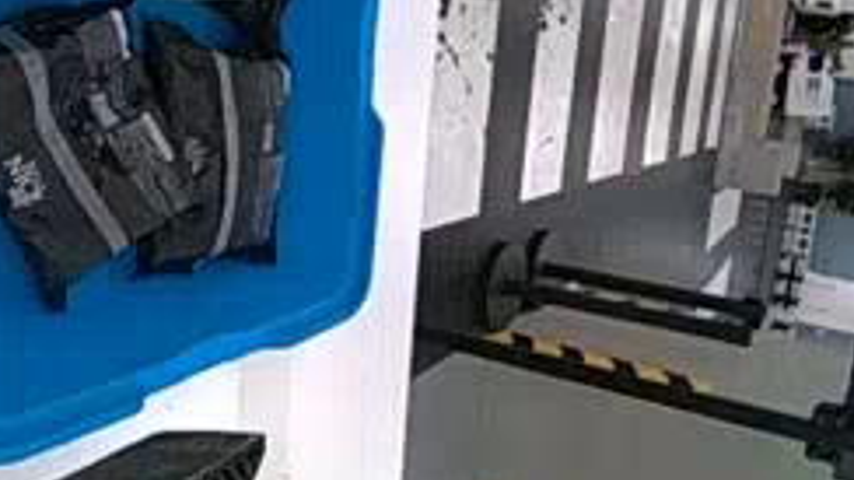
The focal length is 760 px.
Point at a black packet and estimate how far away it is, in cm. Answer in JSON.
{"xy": [64, 127], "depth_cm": 31.8}
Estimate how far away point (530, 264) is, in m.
2.966
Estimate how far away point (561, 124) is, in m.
3.028
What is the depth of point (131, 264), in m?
0.384
